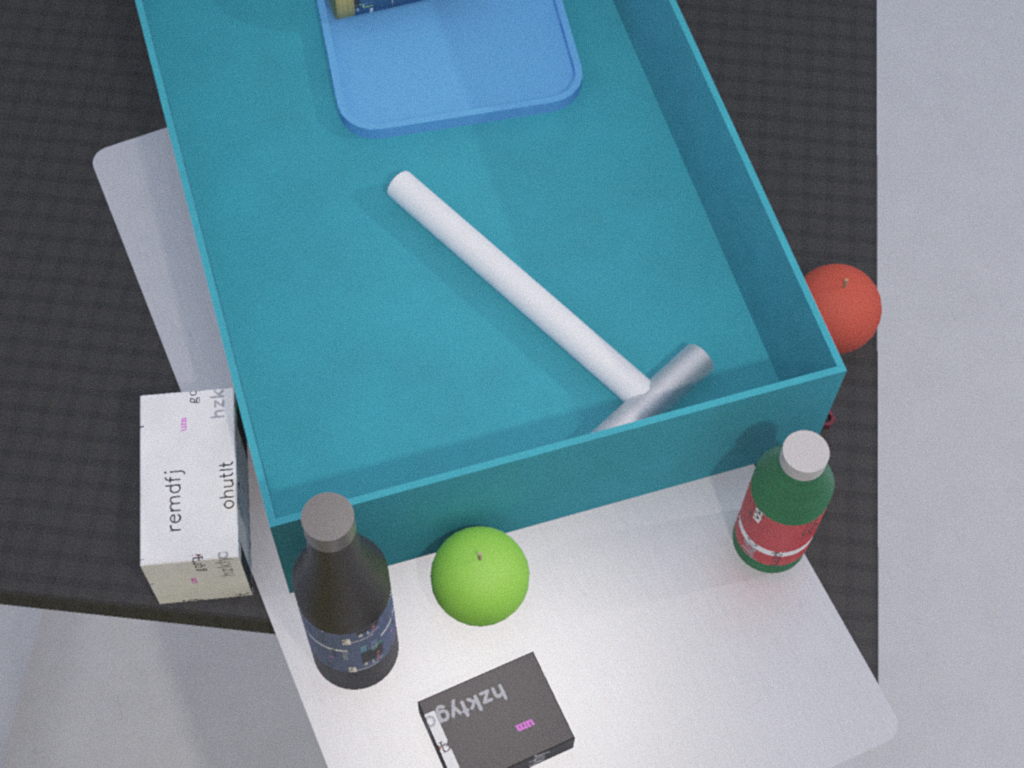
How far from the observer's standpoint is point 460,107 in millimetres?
1311

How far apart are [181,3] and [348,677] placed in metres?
0.63

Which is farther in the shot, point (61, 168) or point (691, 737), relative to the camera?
point (61, 168)

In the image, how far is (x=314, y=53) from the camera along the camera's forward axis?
1.34 metres

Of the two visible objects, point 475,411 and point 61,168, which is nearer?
point 475,411

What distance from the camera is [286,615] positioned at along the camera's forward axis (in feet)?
3.63

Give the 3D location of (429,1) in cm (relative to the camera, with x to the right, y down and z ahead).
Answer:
(-7.1, -33.1, 136.4)

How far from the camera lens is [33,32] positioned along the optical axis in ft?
4.42

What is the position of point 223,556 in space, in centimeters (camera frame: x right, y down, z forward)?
(-19.2, 11.5, 104.8)

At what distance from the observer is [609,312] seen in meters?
1.22

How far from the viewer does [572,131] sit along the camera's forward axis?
1305 millimetres

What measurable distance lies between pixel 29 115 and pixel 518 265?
1.411 ft

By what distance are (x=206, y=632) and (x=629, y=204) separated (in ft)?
2.91

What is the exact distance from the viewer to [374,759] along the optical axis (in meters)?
1.06

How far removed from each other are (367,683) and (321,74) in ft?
1.75

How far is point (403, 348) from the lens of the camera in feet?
3.96

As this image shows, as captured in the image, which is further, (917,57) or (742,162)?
(917,57)
